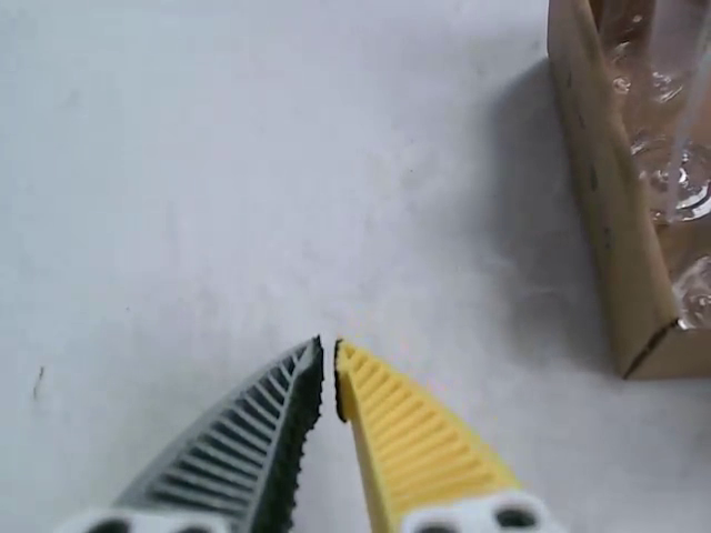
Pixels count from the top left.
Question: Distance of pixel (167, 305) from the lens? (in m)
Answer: 0.22

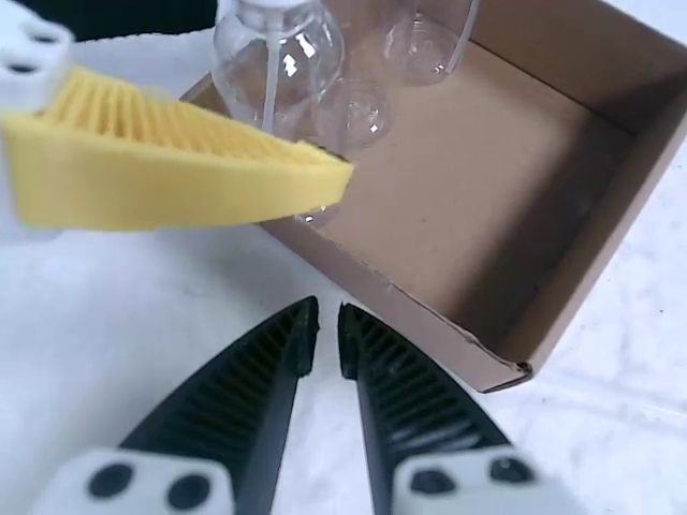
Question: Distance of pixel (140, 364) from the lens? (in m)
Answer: 0.20

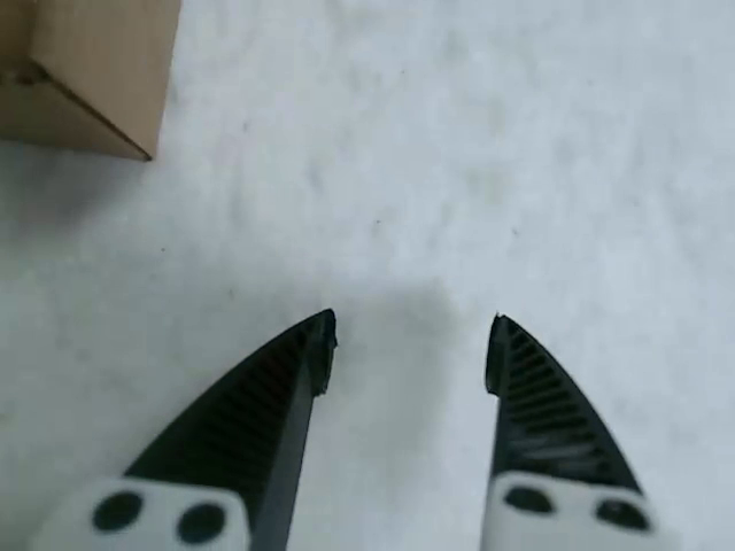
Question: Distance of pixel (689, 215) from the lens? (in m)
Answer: 0.17

